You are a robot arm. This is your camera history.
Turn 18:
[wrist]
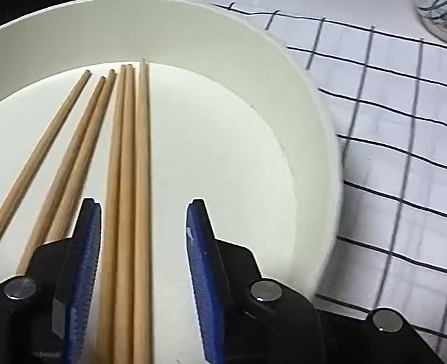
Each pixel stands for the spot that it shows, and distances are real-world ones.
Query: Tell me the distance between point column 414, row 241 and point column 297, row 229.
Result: about 8.4 cm
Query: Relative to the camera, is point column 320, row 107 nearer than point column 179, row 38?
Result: yep
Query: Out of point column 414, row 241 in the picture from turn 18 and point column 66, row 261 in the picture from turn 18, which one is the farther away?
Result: point column 414, row 241 in the picture from turn 18
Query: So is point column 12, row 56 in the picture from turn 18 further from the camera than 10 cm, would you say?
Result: yep
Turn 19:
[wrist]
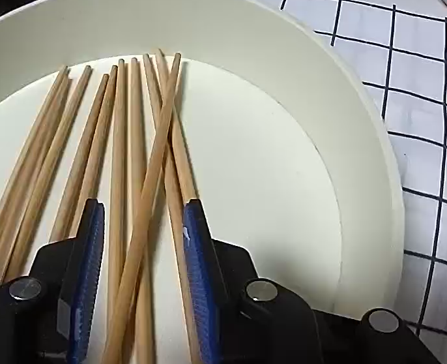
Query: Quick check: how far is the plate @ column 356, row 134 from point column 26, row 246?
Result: about 17.7 cm
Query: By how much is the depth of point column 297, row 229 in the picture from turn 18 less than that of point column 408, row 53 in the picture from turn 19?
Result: 6.4 cm
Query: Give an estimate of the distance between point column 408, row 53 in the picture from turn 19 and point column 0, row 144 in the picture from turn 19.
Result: about 30.6 cm
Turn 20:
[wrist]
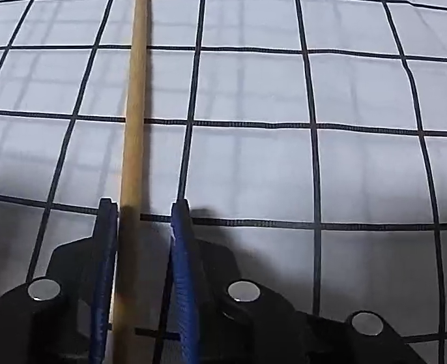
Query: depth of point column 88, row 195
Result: about 13.6 cm
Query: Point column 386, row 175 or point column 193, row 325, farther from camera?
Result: point column 386, row 175
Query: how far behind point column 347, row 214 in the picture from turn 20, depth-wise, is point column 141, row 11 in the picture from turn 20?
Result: about 4.1 cm
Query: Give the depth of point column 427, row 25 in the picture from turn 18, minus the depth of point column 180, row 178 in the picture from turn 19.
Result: 12.5 cm
